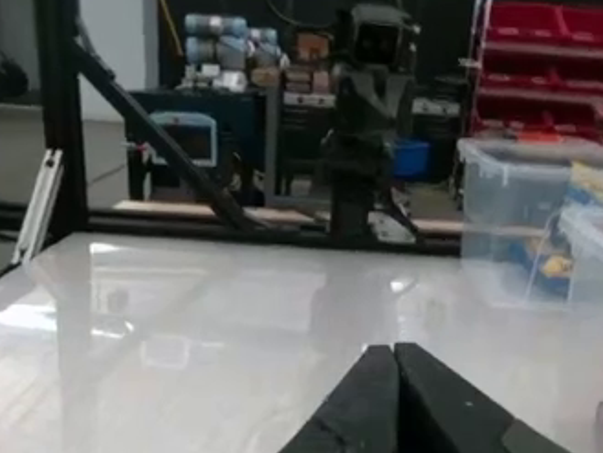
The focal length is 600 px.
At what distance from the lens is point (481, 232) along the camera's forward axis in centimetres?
63.5

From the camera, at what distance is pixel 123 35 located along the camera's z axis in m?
3.875

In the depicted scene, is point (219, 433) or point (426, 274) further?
point (426, 274)

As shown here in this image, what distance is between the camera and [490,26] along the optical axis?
3562mm

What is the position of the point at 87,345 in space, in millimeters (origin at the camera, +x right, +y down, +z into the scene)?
(-158, 88, 439)

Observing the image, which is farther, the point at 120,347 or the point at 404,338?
the point at 404,338

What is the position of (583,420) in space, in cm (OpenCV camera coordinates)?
(20.0, 13.8, 40.2)

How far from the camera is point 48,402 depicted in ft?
1.216

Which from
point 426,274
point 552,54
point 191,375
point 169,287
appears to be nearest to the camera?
point 191,375

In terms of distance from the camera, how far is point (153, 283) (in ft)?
1.819

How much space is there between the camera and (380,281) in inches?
24.14

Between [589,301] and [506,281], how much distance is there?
0.787 feet

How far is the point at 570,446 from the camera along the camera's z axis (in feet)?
1.219

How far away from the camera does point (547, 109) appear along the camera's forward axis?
354.6 cm

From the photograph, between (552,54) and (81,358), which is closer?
(81,358)

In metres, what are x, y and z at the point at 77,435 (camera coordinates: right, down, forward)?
(-0.130, 0.122, 0.343)

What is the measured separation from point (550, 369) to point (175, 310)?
1.034ft

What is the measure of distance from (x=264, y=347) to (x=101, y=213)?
35.4cm

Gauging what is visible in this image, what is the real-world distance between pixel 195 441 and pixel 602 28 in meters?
3.903

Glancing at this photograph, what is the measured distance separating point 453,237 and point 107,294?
430mm

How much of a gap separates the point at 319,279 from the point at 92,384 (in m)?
0.267

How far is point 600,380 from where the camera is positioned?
361mm

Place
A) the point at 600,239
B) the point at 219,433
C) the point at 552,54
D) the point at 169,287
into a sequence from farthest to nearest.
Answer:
the point at 552,54 > the point at 169,287 > the point at 219,433 > the point at 600,239
